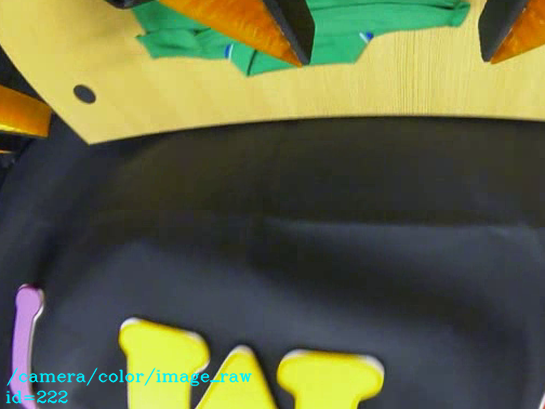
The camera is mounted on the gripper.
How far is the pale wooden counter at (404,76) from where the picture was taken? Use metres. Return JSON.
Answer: {"result_m": 0.349}
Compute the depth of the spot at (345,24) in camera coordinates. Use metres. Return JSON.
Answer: {"result_m": 0.299}
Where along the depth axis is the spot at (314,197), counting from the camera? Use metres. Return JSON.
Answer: {"result_m": 0.386}
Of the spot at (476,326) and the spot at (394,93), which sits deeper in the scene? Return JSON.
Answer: {"result": "spot at (394,93)"}
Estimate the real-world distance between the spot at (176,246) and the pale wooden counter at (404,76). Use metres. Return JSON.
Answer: {"result_m": 0.359}
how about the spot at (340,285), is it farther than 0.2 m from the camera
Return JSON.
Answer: {"result": true}
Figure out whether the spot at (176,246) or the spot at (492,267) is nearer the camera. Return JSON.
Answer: {"result": "spot at (492,267)"}
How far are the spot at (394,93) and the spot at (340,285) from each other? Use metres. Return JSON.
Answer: {"result_m": 0.261}
